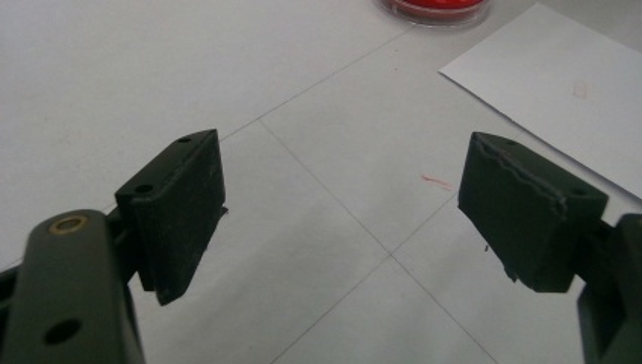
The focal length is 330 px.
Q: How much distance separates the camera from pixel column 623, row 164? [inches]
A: 6.1 in
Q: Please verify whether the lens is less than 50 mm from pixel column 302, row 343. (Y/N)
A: N
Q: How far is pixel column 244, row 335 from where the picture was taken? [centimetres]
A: 11.5 cm
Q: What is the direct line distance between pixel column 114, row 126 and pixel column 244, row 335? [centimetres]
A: 12.1 cm
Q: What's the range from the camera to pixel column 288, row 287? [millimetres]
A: 124 mm
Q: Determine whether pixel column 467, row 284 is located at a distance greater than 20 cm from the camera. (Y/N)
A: N
